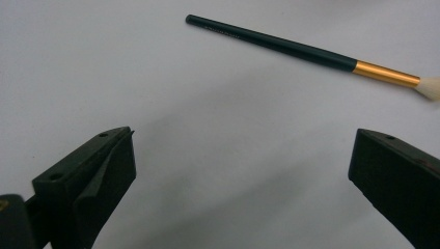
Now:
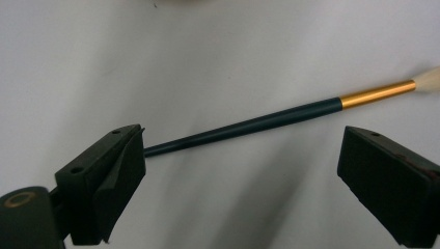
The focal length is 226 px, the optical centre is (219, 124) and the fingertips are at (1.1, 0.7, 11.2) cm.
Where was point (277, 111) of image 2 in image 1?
[298, 42]
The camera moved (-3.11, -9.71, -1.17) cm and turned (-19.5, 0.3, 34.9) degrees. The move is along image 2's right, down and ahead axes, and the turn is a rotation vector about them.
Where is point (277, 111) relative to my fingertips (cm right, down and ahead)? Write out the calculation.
Same point in image 1: (298, 42)
Lens distortion: small
Without the rotation = (298, 42) rotated by (19.5, -0.3, -34.9) degrees = (213, -99)
Parallax in y = -99 - 111 = -210 px
Pixels from centre = -99 - 124 = -223 px
Depth = (focal length · move down - pixels from centre · move ahead) / parallax = (226 · (-9.71) - (-223) · (-1.17)) / (-210) = (-2194.46 - 260.91) / (-210) = -2455.37 / (-210) = 11.7 cm
Right of the camera = (x - centre x) · depth / focal length = (277 - 219) · 11.7 / 226 = 3.0 cm
Down from the camera = (y - centre y) · depth / focal length = (111 - 124) · 11.7 / 226 = -0.7 cm
From the fingertips = (right, down, depth) - fingertips = (3.0, -0.7, 11.7) - (1.1, 0.7, 11.2) = (1.9, -1.4, 0.5) cm
Is that point where the fingertips would close? maybe
